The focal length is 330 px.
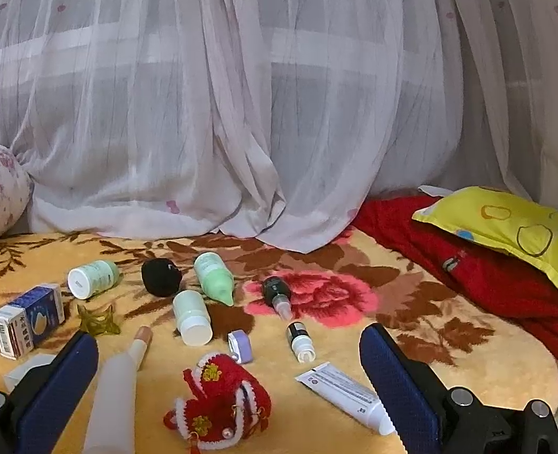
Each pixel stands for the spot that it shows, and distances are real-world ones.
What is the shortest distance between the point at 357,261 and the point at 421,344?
11.59 inches

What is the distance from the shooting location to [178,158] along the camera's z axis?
0.661 m

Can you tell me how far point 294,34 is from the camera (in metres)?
0.651

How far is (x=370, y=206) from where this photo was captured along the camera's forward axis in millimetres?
743

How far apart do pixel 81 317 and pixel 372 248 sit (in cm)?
55.0

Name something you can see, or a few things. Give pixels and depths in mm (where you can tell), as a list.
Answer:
- yellow pillow [521, 235]
- frosted tube [114, 408]: 170 mm
- red blanket [505, 280]: 404 mm
- white cream tube [348, 395]: 222 mm
- red knitted ornament [220, 400]: 197 mm

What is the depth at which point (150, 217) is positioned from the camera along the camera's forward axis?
0.684 meters

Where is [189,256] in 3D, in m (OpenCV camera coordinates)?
(-0.169, 0.055, 0.602)

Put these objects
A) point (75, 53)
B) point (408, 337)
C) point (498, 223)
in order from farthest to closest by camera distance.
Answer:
point (75, 53)
point (498, 223)
point (408, 337)

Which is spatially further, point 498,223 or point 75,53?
point 75,53

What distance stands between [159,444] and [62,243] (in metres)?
0.590

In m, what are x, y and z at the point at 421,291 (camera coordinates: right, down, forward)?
(0.240, 0.102, 0.496)

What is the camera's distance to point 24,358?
243 mm

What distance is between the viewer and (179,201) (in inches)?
27.25

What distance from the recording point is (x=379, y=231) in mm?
703

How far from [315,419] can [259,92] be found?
59.6cm

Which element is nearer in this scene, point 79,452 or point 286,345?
point 79,452

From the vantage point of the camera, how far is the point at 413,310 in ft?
1.439
